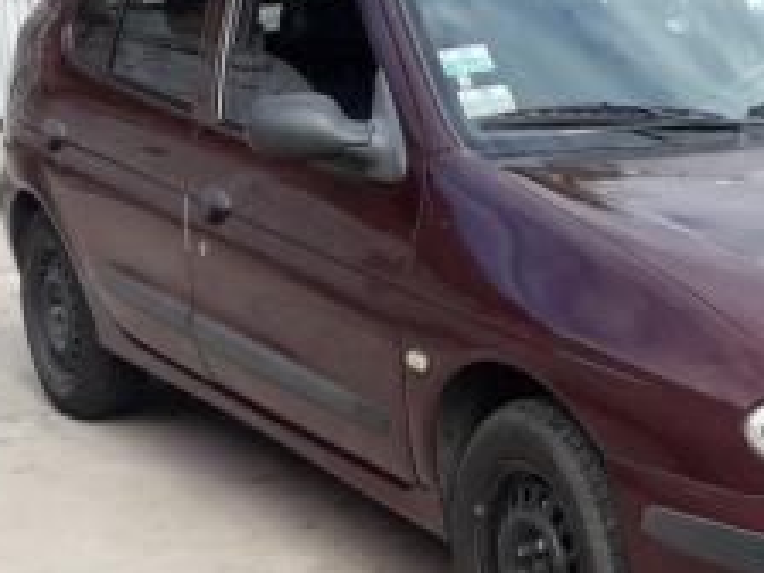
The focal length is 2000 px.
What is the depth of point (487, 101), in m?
4.348
